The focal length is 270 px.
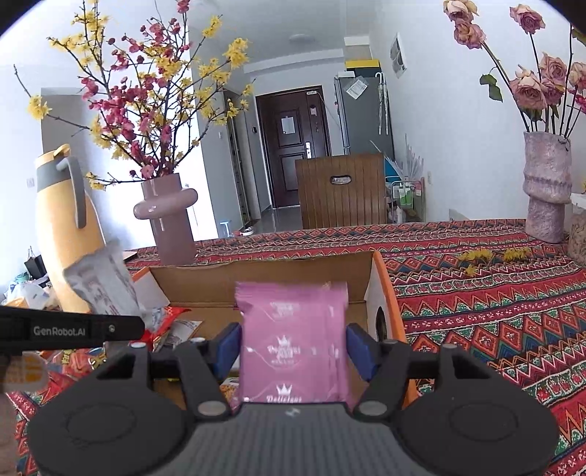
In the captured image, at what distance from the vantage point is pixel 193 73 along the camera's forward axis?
7.141 ft

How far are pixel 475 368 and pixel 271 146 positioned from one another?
4.893m

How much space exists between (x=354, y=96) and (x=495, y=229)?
8.850 ft

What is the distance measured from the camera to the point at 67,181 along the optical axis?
0.339m

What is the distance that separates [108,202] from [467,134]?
3.810m

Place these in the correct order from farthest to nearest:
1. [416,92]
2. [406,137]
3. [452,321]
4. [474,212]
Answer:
[406,137] > [416,92] > [474,212] > [452,321]

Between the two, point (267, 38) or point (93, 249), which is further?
point (267, 38)

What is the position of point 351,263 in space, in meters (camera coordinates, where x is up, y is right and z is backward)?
(0.001, 0.068, -0.318)

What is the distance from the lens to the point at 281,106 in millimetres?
4139

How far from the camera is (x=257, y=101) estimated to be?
4.116m

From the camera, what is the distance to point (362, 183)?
3.673 feet

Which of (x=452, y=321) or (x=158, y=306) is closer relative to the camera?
(x=452, y=321)

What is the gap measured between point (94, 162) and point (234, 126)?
2102 millimetres

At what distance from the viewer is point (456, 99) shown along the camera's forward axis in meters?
0.977

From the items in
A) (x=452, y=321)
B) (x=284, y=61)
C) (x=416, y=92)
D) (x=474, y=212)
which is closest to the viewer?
(x=452, y=321)

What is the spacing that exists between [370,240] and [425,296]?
0.247 metres

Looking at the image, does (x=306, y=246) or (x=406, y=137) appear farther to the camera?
(x=406, y=137)

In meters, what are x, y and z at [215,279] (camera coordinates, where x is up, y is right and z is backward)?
(-0.020, -0.106, -0.360)

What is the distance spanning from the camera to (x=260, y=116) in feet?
13.881

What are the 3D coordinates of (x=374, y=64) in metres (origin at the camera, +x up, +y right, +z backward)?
(2.293, 0.927, -2.405)

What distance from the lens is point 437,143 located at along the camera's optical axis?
54.98 inches

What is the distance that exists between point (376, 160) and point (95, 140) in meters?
1.037

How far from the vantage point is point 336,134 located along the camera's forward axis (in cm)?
415.9
